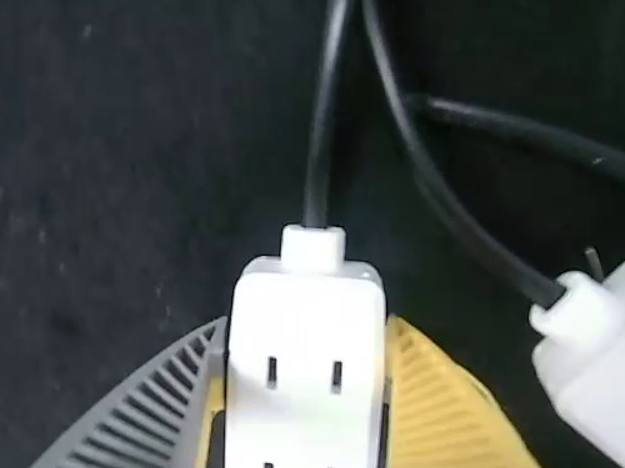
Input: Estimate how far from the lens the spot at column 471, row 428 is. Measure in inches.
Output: 3.6
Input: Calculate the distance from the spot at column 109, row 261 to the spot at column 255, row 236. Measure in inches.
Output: 1.2
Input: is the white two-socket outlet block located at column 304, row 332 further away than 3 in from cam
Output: yes
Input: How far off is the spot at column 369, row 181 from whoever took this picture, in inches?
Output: 4.3
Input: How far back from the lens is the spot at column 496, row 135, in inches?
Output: 4.2
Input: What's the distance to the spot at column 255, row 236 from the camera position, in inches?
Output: 4.4
